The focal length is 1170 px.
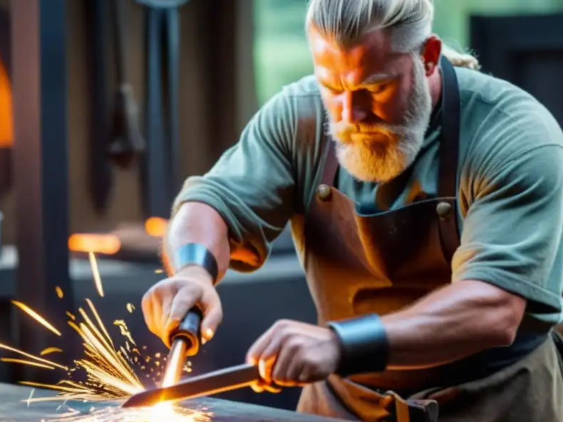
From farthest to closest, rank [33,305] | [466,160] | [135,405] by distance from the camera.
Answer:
[33,305] → [466,160] → [135,405]

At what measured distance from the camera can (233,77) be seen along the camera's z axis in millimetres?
6309

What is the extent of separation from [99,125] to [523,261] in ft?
12.6

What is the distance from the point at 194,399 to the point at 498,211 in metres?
0.75

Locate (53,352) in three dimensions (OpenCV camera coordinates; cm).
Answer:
(-74, 46, 381)

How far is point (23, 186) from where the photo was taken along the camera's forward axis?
3.63m

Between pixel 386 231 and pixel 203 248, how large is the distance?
42 centimetres

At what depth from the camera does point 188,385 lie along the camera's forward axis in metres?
2.15

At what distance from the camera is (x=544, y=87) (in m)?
6.14

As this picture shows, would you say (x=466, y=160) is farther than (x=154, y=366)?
No

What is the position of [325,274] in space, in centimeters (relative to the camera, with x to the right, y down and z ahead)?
(11, 15, 281)

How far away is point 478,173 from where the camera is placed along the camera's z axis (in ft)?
8.28

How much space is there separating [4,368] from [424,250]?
2.55 m

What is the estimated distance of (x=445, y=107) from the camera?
2624 mm

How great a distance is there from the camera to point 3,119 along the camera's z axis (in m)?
5.41

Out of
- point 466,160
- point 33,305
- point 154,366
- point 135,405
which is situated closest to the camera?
point 135,405

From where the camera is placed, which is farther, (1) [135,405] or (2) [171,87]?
(2) [171,87]

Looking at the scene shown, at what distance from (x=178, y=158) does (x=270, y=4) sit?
226 centimetres

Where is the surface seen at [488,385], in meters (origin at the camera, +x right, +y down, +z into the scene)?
(0.47, 0.39, 2.63)

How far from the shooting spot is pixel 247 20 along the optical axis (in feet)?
20.5

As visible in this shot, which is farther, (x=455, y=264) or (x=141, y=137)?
(x=141, y=137)

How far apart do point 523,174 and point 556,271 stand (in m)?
0.27

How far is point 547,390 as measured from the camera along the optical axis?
2.68m
